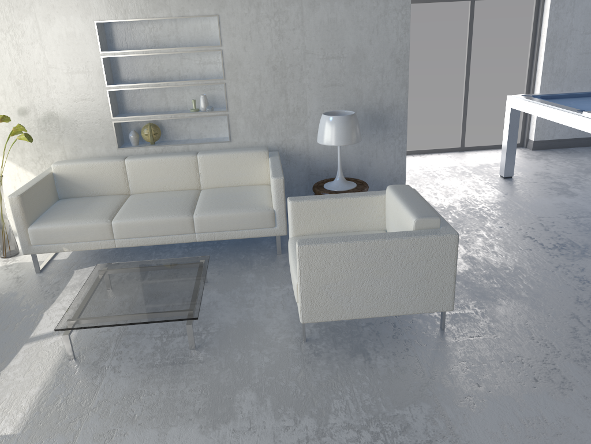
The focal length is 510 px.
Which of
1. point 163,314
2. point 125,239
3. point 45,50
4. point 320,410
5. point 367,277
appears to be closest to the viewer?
point 320,410

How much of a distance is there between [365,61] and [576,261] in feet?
7.07

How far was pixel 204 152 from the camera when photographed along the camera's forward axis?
13.4ft

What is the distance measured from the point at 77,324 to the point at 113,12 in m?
2.44

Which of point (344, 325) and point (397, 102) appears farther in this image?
point (397, 102)

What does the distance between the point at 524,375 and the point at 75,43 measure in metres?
3.77

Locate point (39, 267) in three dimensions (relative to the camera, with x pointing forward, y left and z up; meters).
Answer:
(3.68, 1.84, -0.33)

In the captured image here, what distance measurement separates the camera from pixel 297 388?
2390 mm

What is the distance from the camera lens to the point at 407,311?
2.63m

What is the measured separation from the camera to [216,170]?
410 centimetres

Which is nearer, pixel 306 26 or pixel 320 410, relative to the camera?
pixel 320 410

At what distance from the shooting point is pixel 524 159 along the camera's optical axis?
231 inches

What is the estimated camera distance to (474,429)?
2.10 m

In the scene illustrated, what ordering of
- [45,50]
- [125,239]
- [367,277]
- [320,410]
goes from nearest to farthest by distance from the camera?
1. [320,410]
2. [367,277]
3. [125,239]
4. [45,50]

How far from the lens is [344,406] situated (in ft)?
7.42

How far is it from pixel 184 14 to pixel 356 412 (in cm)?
313

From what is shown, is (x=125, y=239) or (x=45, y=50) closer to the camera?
(x=125, y=239)

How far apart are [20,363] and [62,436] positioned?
69cm

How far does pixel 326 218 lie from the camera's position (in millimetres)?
3121

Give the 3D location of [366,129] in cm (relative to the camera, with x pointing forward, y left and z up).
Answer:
(432, -60, 78)

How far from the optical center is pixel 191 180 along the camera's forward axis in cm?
412

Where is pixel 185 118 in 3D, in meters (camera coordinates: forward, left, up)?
(4.17, 0.90, 0.84)

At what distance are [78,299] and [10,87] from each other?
2.09 m
